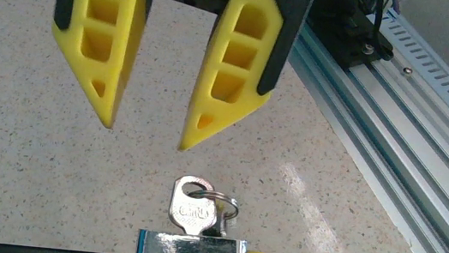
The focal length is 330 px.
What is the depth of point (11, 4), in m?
0.465
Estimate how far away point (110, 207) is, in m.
0.313
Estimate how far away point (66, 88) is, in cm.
38.6
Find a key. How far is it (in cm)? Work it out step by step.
Location: (190, 213)
Edge pixels: (170, 205), (215, 205)
Size in pixels = 215 - 170 = 45 px
Actual size ≈ 1.3 cm
Depth = focal length * actual size / size in pixels = 330 * 1.3 / 45 = 9.5 cm
